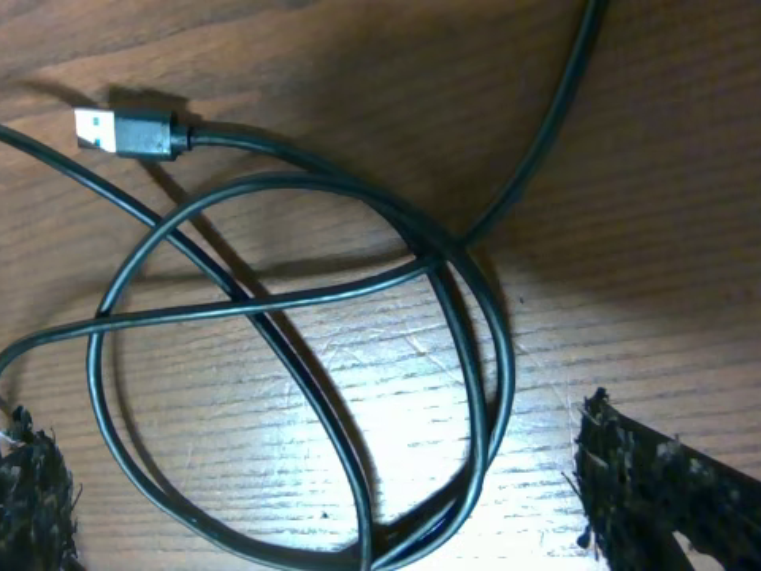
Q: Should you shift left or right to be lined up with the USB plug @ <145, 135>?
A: left
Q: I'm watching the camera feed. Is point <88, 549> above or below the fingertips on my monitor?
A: below
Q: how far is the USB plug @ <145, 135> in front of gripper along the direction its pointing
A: 3.3 in
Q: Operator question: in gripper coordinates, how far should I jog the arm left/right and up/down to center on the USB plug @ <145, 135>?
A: left: 1.9 in; up: 1.9 in
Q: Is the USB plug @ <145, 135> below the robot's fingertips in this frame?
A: no
